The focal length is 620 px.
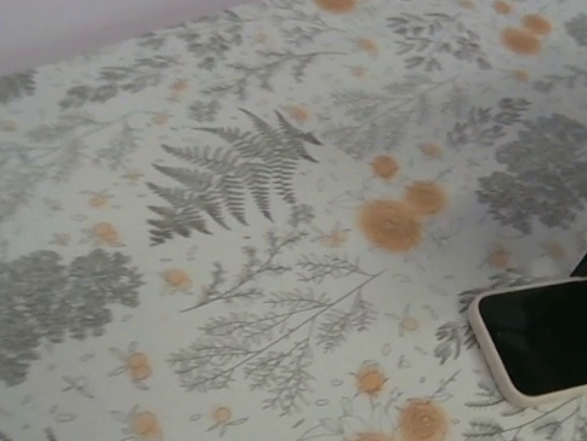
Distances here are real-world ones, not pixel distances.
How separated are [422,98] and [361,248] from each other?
0.172 metres

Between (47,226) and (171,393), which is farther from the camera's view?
(47,226)

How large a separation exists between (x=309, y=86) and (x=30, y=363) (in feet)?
1.002

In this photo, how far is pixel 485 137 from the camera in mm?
507

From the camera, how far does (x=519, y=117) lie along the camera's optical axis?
0.529m

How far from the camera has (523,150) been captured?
0.504 m

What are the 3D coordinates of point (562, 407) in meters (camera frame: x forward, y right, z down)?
(0.366, 0.162, 0.113)

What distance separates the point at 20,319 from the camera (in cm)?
35.0

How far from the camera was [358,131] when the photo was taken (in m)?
0.489

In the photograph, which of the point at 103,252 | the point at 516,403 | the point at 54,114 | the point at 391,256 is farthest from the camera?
the point at 54,114

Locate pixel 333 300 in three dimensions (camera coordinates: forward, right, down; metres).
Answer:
(0.389, 0.025, 0.051)

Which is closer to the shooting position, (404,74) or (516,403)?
(516,403)

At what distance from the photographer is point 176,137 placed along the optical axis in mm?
457

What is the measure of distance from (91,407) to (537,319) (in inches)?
10.87

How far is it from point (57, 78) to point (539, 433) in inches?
16.47

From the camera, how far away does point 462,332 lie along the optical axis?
1.275 feet

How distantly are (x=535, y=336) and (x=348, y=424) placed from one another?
0.440 ft

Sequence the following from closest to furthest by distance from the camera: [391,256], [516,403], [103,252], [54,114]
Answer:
[516,403], [103,252], [391,256], [54,114]

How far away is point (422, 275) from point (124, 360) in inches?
7.85

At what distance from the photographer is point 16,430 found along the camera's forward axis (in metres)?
0.311

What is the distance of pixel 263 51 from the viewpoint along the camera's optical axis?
0.533 metres

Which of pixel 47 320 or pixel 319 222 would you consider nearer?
pixel 47 320

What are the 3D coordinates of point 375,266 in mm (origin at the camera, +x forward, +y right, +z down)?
(410, 55, 31)
